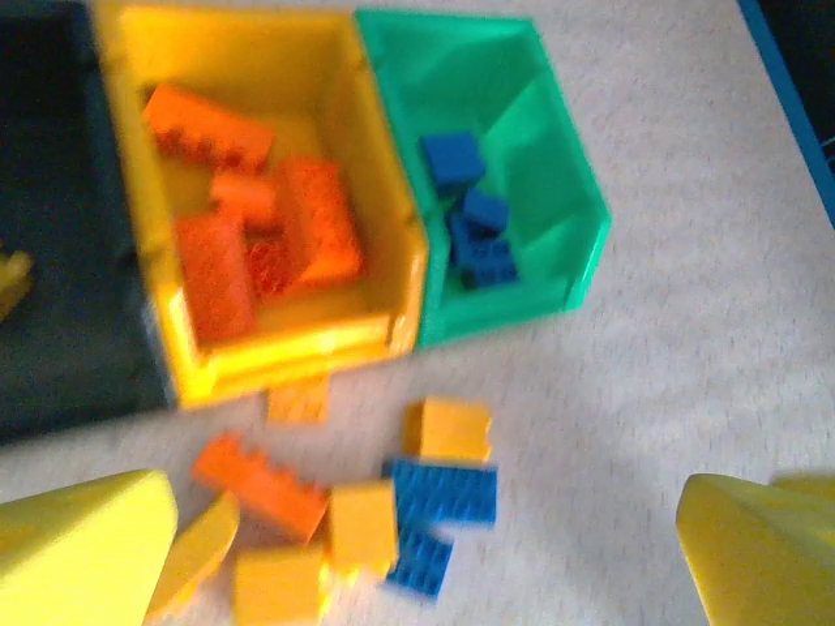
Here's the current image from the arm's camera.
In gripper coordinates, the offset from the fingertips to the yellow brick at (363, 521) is 2.9 cm left, 12.9 cm down and 10.5 cm forward.
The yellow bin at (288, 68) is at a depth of 27.9 cm.
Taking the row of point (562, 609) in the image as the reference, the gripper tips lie above it.
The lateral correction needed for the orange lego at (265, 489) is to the left.
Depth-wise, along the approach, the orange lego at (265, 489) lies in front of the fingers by 10.3 cm.
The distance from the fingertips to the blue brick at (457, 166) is 25.9 cm.
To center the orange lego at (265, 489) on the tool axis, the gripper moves 7.4 cm left and 10.7 cm down.
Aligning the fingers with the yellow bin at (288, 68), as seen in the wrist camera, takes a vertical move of 6.6 cm up.
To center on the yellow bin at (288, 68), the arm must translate left.
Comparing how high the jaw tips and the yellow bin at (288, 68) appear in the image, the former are lower.
